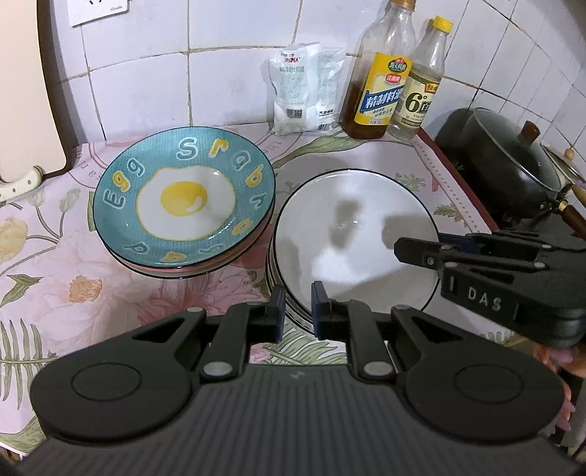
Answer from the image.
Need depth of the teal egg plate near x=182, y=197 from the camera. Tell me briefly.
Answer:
Estimated at 28.0 cm.
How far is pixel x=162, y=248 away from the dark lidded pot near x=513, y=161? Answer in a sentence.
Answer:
That's roughly 52.2 cm.
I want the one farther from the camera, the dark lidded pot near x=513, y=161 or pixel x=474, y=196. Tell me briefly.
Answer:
Probably pixel x=474, y=196.
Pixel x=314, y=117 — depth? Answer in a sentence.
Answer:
It's roughly 39.1 cm from the lens.
